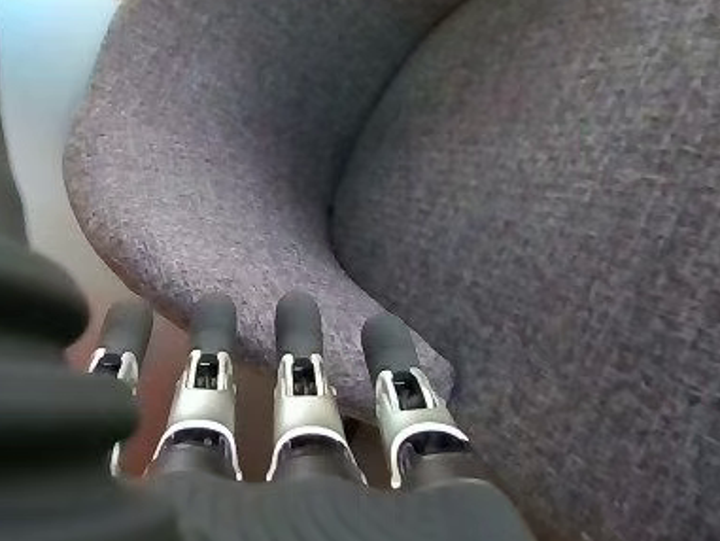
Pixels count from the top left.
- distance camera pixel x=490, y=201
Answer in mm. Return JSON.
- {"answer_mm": 582}
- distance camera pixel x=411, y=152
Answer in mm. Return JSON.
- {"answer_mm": 718}
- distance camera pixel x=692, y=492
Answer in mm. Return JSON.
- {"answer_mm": 396}
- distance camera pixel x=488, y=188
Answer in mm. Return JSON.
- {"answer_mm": 592}
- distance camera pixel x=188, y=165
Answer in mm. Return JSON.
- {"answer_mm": 697}
